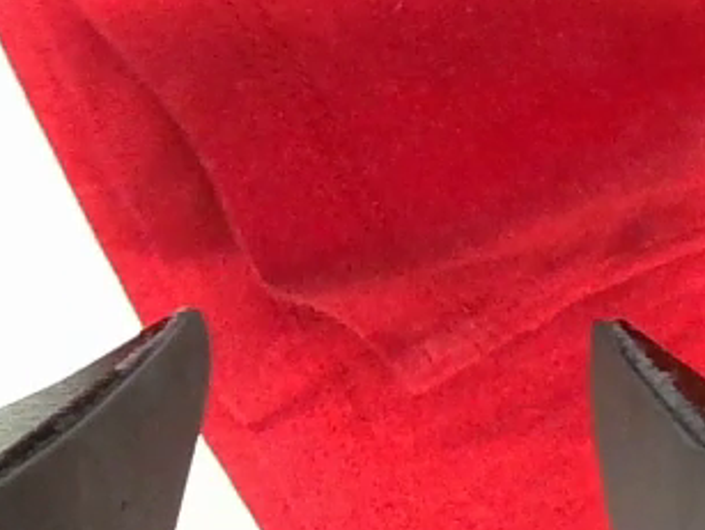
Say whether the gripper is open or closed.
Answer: The gripper is open.
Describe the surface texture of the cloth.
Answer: It looks soft and slightly fuzzy, with folds and creases.
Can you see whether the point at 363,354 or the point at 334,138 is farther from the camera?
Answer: the point at 363,354
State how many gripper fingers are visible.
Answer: Two gripper fingers are visible.
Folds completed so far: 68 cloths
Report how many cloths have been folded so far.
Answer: 68 cloths
